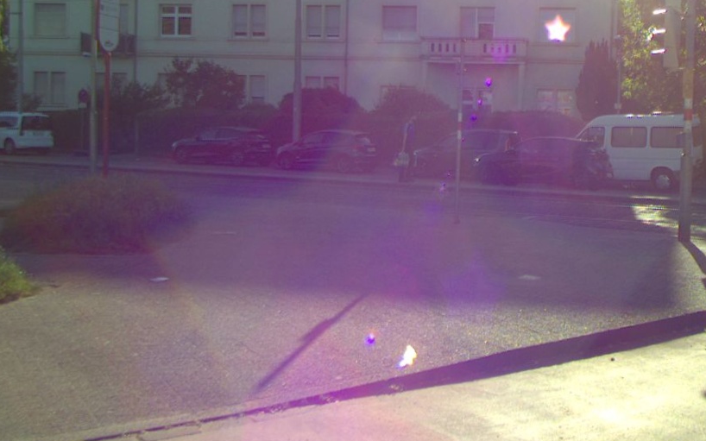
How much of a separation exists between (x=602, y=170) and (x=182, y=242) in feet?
49.5

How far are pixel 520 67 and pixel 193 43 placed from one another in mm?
19034

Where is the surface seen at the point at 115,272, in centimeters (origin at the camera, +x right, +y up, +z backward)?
(-216, -44, -824)

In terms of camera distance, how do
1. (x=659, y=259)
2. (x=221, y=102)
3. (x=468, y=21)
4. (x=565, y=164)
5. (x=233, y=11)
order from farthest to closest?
(x=233, y=11), (x=468, y=21), (x=221, y=102), (x=565, y=164), (x=659, y=259)

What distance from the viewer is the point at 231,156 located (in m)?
32.8

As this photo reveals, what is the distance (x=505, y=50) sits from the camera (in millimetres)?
44262

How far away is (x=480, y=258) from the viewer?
8.98 m

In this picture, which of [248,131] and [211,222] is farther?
[248,131]

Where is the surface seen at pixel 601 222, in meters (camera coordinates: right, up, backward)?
(3.99, -0.04, -13.45)

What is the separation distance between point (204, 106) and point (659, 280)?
104ft

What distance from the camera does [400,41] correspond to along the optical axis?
4722 cm

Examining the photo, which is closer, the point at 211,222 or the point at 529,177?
the point at 211,222

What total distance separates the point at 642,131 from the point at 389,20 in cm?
2558

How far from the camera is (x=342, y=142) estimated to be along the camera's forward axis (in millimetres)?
29852

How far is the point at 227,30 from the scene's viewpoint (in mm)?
49601

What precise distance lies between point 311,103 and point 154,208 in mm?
24660

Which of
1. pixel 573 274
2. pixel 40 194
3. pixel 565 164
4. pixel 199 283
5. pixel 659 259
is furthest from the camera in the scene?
pixel 565 164

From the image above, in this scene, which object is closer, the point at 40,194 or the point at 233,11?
the point at 40,194

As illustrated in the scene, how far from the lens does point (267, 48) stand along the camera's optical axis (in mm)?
49101

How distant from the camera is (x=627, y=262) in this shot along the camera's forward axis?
8.84 meters

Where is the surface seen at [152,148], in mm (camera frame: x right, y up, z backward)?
(-8817, 3118, -39357)

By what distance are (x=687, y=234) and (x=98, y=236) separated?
7433mm

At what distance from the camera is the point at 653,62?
30.5 metres
